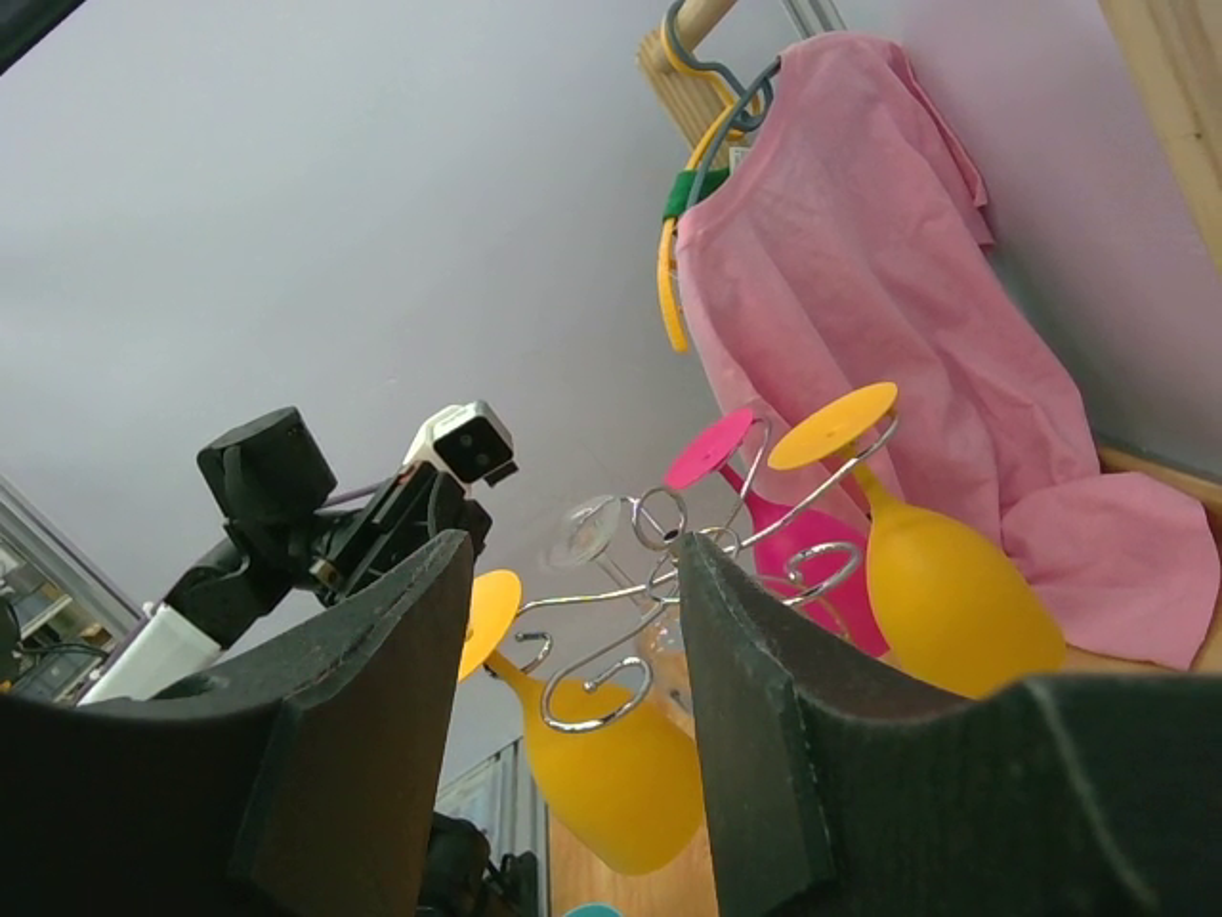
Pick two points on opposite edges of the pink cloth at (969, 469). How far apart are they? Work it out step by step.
Real size ≈ 47.4 cm
Edges: (756, 144), (1086, 647)
Apparent size = √((1086 − 756)² + (647 − 144)²) = 602 px
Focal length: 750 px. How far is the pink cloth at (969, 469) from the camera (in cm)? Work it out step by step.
Depth = focal length × real size ÷ apparent size = 750 × 47.4 ÷ 602 = 59.1 cm
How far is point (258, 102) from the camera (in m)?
0.747
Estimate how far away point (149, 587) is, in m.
0.873
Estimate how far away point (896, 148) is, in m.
0.669
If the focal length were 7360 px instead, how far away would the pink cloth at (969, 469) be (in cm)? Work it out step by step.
Depth = focal length × real size ÷ apparent size = 7360 × 47.4 ÷ 602 = 579.5 cm
